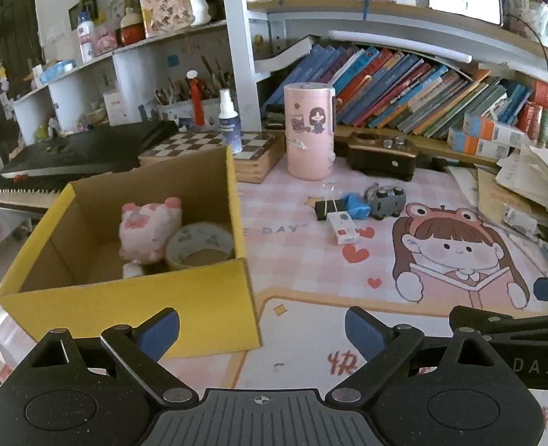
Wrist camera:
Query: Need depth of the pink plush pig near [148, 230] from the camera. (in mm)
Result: ~293 mm
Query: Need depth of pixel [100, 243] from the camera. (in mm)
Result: ~388 mm
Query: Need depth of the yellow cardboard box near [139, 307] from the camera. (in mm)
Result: ~189 mm
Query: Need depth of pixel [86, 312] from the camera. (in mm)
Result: ~183 mm
